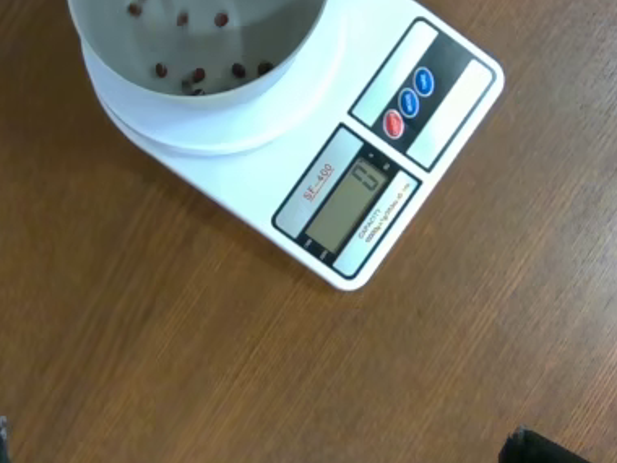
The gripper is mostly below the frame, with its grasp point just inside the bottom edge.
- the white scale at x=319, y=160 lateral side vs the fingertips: Right.
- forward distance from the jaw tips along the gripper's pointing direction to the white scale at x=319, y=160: 8.4 in.
